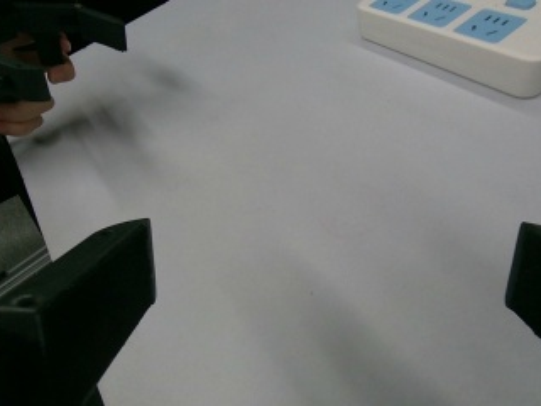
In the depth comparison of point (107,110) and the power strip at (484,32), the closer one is the power strip at (484,32).
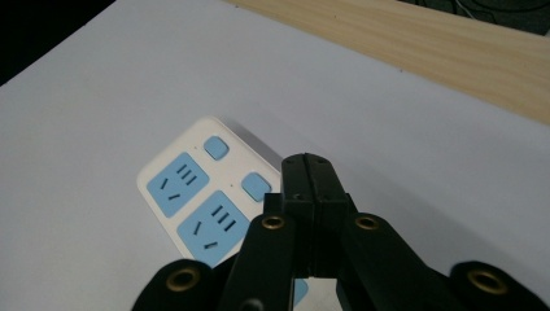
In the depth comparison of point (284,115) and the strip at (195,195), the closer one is the strip at (195,195).
